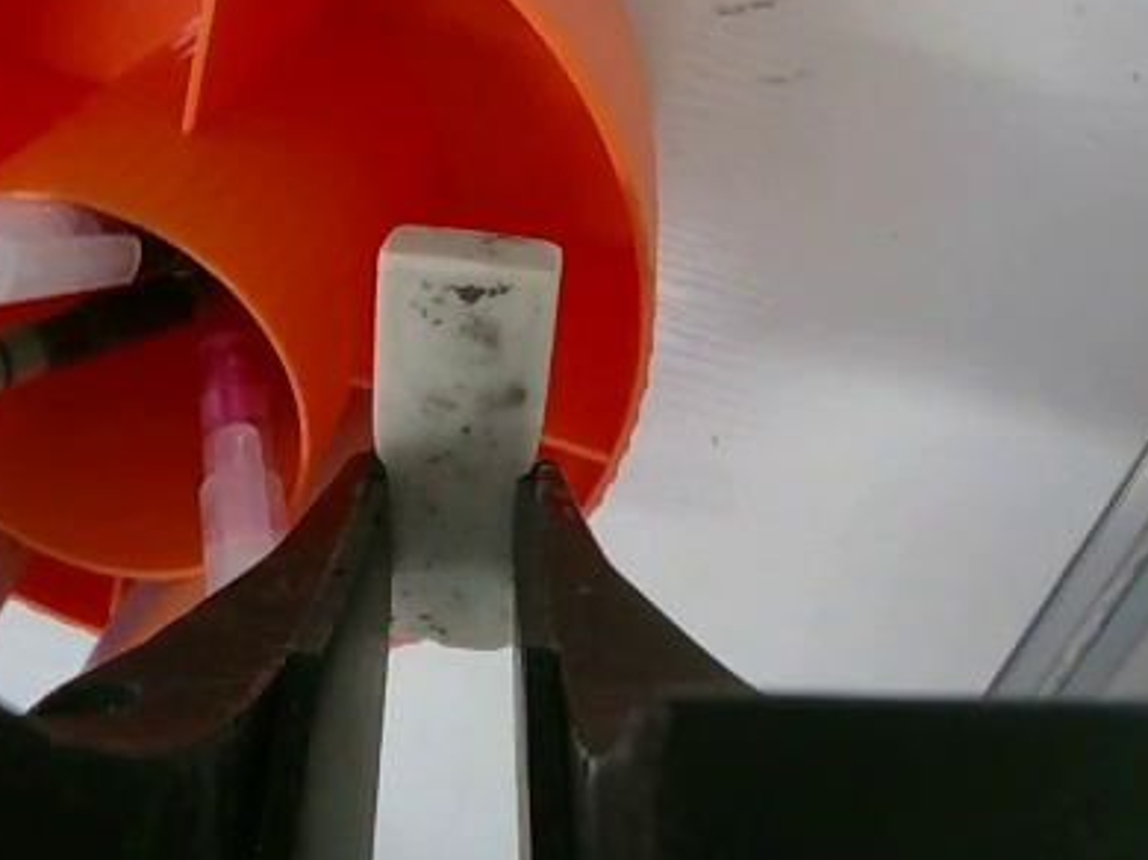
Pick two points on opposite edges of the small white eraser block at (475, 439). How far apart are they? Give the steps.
Real size ≈ 1.9 cm
Endpoints: (375, 430), (536, 446)
Size in the image = √((536 − 375)² + (446 − 430)²) = 162 px
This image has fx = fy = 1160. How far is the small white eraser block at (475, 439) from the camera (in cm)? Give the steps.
Depth = focal length × real size ÷ size in the image = 1160 × 1.9 ÷ 162 = 13.6 cm
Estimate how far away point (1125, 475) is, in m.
0.277
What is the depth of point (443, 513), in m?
0.142
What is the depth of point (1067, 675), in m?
0.311
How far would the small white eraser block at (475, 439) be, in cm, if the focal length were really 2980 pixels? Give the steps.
Depth = focal length × real size ÷ size in the image = 2980 × 1.9 ÷ 162 = 35.0 cm
